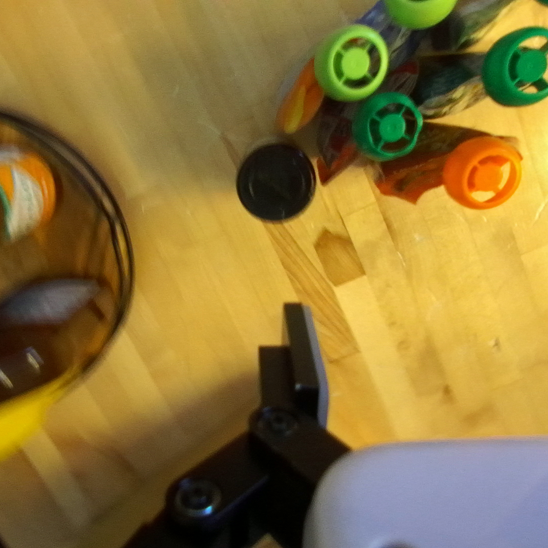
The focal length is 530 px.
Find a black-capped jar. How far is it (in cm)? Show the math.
Location: (276, 182)
Endpoints: (236, 182), (317, 182)
Apparent span = 317 - 236 = 81 px
Real span ≈ 4.5 cm
Distance from the camera = focal length × real span / apparent span = 530 × 4.5 / 81 = 29.4 cm
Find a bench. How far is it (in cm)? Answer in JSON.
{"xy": [190, 264], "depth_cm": 42.4}
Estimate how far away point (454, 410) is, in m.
0.457
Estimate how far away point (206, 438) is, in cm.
46.6
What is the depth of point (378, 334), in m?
0.437
